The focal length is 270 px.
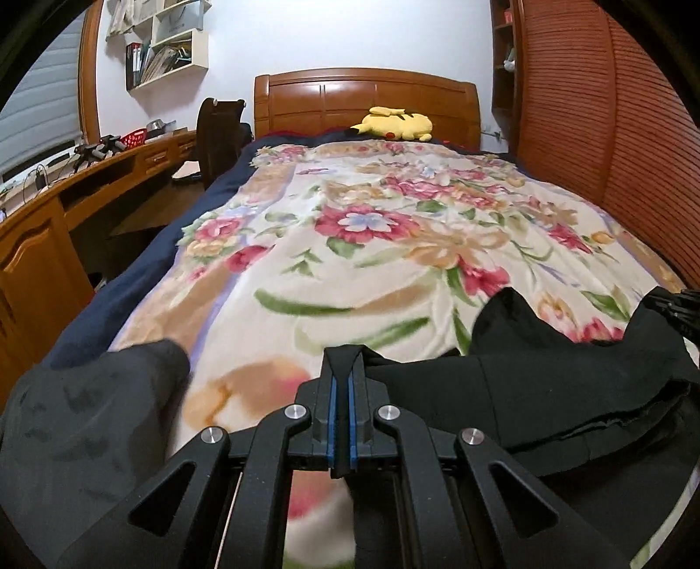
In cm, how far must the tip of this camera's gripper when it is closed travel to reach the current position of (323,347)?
13.0

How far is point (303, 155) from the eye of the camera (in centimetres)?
107.5

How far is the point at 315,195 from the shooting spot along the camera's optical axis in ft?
1.961

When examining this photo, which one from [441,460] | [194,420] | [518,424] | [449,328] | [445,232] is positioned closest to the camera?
[441,460]

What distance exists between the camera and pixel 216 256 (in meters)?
0.411

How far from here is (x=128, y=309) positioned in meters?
0.305

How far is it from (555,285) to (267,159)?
111.1 cm

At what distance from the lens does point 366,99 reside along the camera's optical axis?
4.063 ft

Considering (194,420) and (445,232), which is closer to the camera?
(194,420)

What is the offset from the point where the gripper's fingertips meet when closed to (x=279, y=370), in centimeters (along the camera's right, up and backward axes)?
(-5.8, -3.5, -10.8)

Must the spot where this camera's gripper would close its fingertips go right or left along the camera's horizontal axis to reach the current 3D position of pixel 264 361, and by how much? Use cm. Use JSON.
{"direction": "left", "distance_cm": 7.5}

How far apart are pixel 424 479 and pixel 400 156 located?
1201mm

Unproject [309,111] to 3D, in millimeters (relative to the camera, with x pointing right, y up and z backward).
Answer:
(-189, 1028, -1265)

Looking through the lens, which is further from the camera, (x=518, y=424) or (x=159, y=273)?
(x=159, y=273)

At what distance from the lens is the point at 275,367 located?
240 mm

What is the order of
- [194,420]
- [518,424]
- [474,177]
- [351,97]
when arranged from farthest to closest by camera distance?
[351,97] > [474,177] > [194,420] > [518,424]

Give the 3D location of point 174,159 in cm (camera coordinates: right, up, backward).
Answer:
(-90.3, 72.3, -111.1)

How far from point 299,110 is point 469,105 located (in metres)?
1.057

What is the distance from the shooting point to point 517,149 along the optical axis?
1133mm

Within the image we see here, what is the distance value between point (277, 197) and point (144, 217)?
2.095 feet

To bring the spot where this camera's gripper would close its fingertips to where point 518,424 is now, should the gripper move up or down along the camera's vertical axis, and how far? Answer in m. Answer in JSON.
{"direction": "down", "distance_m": 0.039}

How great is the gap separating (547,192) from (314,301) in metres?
0.907

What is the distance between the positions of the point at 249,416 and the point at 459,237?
1.459 ft

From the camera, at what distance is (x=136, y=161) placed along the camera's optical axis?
0.827 meters

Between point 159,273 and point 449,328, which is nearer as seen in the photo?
point 449,328

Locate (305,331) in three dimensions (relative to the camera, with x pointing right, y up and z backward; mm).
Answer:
(-39, -39, -277)

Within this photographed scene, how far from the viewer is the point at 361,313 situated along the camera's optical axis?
0.300 meters
